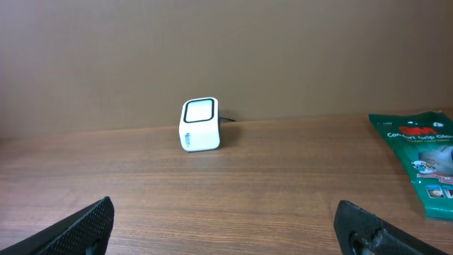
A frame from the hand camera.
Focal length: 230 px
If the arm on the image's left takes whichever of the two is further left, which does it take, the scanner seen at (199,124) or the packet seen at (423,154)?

the scanner

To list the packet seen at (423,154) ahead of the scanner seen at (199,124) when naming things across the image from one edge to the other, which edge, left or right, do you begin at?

right

